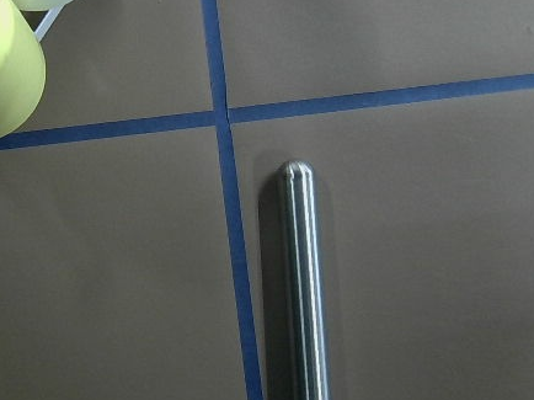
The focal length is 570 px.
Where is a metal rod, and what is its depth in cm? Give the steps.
Position in the image: (298, 190)
Edge pixels: (291, 300), (322, 298)
Size in the image = √((322 - 291)² + (300 - 298)²) = 31 px
Real size ≈ 1.9 cm
Depth = focal length · real size / size in the image = 570 · 1.9 / 31 = 34.9 cm
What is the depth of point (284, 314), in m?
0.366
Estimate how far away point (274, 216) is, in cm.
36.7
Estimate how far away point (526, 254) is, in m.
0.369
